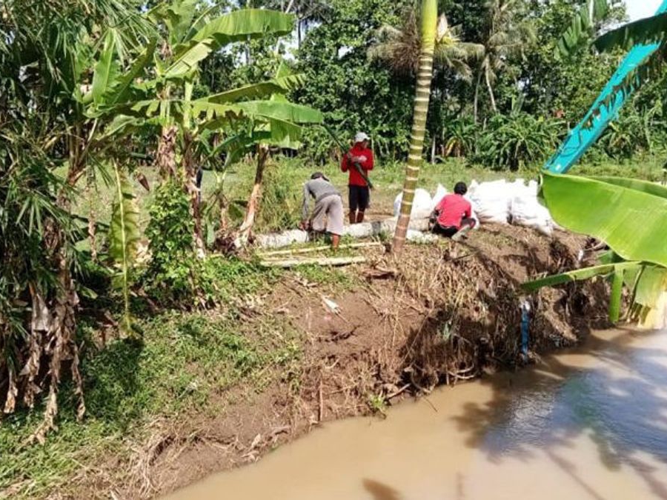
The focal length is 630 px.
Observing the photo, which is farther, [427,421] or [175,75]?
[427,421]

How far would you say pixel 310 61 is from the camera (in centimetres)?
1933

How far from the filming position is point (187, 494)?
4.58 meters

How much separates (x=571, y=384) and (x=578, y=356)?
925 millimetres

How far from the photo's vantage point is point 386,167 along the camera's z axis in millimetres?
18481

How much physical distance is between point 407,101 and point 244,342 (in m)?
15.6

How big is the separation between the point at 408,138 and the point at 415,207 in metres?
11.2

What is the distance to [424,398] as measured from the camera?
6.47 m

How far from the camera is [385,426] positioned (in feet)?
19.4

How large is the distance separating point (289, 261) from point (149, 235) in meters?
1.73

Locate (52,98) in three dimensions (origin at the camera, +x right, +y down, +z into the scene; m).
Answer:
(-1.84, -0.99, 4.04)

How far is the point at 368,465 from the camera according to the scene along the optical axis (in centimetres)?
530

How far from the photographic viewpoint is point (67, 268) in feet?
13.7

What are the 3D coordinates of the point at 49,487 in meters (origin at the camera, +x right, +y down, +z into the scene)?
(-1.81, 1.51, 3.94)

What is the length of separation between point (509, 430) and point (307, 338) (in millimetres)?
2117

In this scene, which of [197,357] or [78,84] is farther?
[197,357]

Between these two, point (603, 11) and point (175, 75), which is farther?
point (175, 75)

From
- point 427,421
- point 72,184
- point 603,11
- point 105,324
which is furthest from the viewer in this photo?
point 427,421

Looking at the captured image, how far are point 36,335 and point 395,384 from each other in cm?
347

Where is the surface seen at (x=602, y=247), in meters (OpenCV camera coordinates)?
(4.03, -0.03, 9.67)

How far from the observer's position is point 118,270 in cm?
516

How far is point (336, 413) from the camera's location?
5843mm

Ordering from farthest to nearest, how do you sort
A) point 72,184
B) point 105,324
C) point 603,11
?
point 105,324 → point 72,184 → point 603,11
